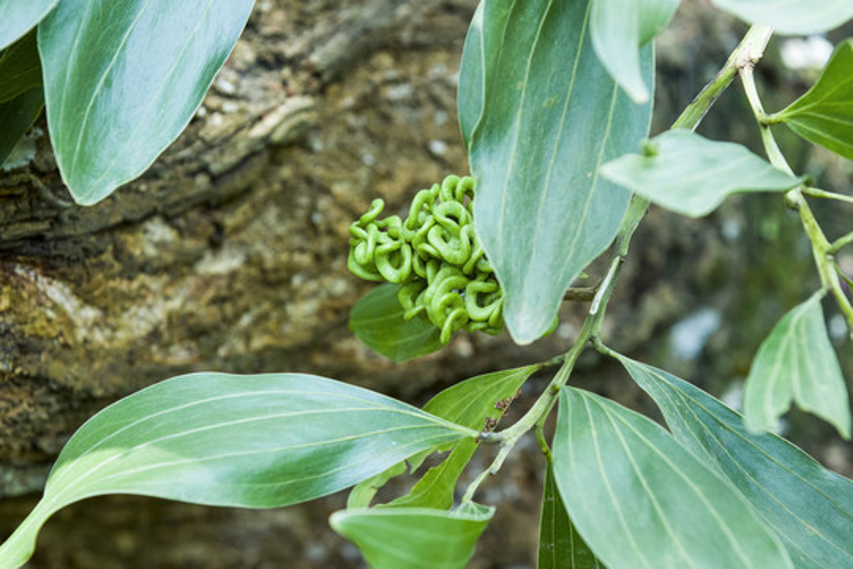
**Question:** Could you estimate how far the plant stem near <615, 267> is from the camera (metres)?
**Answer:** 0.350

